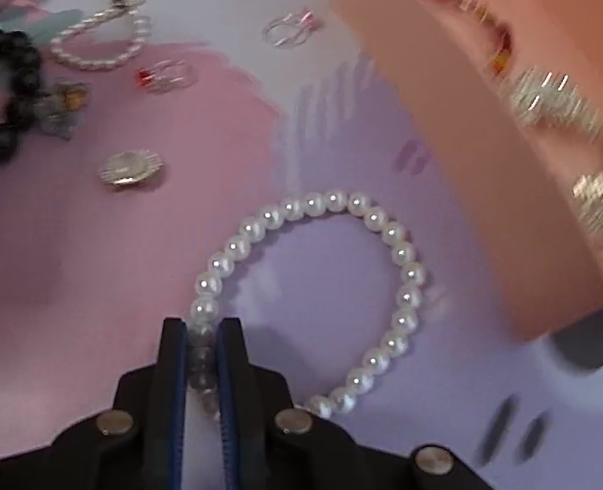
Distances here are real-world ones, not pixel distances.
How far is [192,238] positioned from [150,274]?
17 mm

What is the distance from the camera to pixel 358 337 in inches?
5.30

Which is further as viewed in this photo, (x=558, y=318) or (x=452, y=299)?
(x=452, y=299)

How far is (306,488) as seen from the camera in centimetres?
6.7

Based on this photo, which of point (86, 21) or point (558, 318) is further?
point (86, 21)

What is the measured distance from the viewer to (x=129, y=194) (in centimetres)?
14.7

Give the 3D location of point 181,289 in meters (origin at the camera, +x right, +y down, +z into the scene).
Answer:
(-0.036, 0.014, 0.136)

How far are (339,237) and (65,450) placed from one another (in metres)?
0.104

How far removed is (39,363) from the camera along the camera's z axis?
12.2 cm

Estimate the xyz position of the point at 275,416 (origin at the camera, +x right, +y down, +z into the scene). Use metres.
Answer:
(-0.004, 0.032, 0.083)

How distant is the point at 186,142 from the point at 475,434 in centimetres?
13.7

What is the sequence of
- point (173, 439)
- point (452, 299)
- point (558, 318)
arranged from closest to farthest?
point (173, 439), point (558, 318), point (452, 299)

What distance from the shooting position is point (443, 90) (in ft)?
0.464

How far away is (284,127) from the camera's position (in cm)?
16.3

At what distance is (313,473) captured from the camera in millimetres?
67

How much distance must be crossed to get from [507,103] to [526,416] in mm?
93

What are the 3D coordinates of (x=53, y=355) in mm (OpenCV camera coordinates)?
(-74, 35, 123)

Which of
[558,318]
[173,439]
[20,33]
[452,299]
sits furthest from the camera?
[20,33]

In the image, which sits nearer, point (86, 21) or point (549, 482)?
point (549, 482)

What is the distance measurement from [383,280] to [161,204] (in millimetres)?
76

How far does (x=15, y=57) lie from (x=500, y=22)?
221mm

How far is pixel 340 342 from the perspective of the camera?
0.134m

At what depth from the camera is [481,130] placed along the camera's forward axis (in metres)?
0.130
